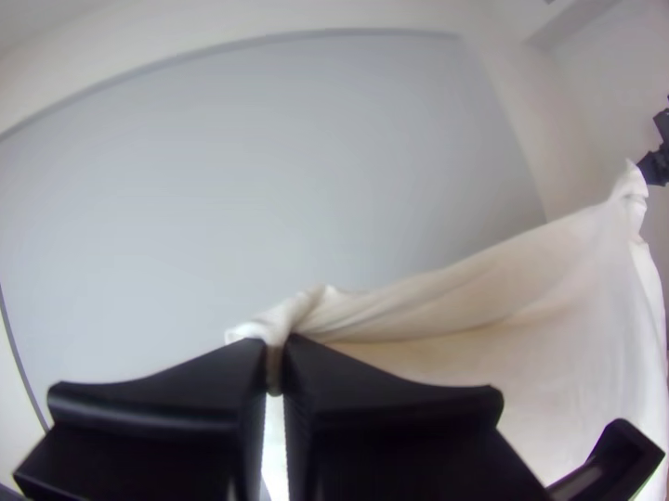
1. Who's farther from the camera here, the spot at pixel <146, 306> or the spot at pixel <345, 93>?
the spot at pixel <345, 93>
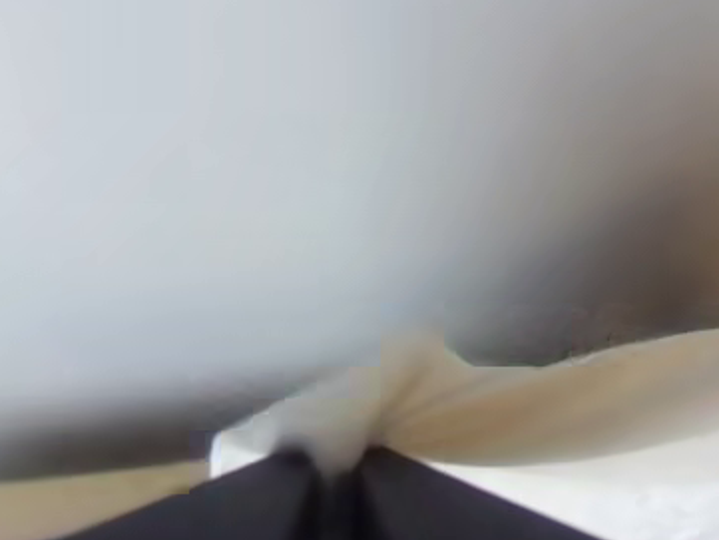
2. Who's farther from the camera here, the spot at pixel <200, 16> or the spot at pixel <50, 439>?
the spot at pixel <50, 439>
